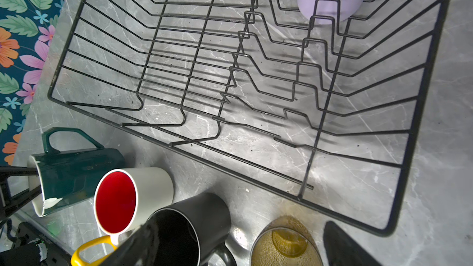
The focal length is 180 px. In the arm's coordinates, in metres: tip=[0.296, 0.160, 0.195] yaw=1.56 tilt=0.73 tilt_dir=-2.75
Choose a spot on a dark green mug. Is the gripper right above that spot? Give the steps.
Dark green mug: at (77, 173)
Spot straight below the gripper: (277, 189)
Gap right in the image: about -0.289 m
Gap up in the image: about 0.021 m
Image right, in the arm's axes = (cos(yaw), sin(yaw)) = (cos(1.56), sin(1.56)) = (0.011, 1.000)
Image up, in the arm's axes = (-sin(yaw), cos(yaw)) = (-1.000, 0.011)
Move = gap right * image right + gap up * image up = -0.289 * (0.011, 1.000) + 0.021 * (-1.000, 0.011) = (-0.024, -0.289) m
Target = tip + move = (0.296, 0.160) + (-0.024, -0.289) = (0.272, -0.129) m
Distance to move = sqrt((-0.024)^2 + (-0.289)^2) = 0.290 m
Lined up (within 0.02 m)? 0.290 >= 0.02, so no
